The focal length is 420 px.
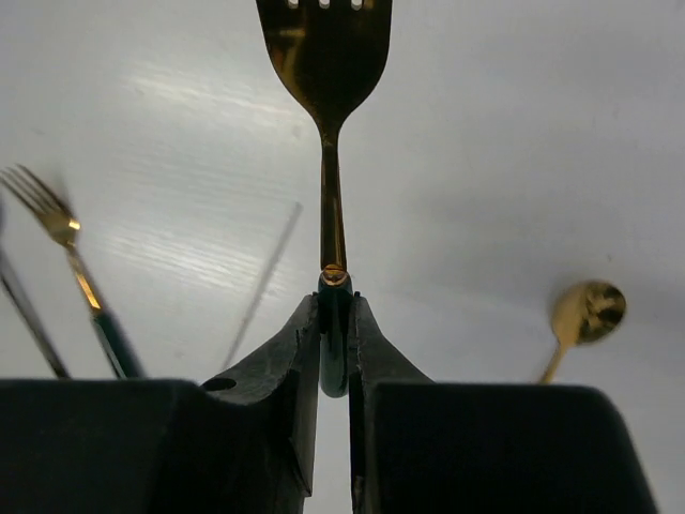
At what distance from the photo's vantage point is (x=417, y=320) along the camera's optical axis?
27.9 cm

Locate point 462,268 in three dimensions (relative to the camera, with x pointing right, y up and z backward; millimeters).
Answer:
(72, -9, -271)

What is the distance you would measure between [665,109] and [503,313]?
15.4cm

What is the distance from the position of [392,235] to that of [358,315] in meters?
0.155

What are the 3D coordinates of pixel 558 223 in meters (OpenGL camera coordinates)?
(0.130, 0.020, -0.262)

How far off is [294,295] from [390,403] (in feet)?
0.830

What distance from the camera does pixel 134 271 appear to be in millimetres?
286

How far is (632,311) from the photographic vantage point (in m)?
0.268

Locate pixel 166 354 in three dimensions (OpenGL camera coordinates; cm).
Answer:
(-13.0, -7.1, -29.6)

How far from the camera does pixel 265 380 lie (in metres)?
0.076

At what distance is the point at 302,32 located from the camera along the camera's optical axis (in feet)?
0.372

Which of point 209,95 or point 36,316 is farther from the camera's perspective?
point 36,316

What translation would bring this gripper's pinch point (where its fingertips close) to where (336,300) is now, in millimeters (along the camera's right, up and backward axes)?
(1, 4, 20)

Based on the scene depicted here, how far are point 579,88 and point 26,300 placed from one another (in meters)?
0.393

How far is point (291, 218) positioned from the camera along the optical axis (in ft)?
0.895

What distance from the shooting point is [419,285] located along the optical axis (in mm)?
275

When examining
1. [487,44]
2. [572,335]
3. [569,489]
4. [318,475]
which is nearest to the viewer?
[569,489]

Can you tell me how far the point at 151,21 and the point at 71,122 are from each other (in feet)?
0.275

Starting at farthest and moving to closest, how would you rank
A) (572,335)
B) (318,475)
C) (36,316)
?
(36,316) → (572,335) → (318,475)

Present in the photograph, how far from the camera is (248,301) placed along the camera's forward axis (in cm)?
28.4

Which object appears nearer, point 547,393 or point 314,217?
point 547,393

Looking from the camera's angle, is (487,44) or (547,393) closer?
(547,393)

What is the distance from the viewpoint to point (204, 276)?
28.4 centimetres

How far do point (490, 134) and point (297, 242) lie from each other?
0.139m

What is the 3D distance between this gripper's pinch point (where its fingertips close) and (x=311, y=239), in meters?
0.130

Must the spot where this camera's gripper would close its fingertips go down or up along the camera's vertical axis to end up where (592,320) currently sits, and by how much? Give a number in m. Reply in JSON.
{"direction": "down", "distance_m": 0.023}

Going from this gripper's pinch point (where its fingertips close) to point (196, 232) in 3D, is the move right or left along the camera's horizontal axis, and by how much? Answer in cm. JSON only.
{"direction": "left", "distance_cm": 9.7}
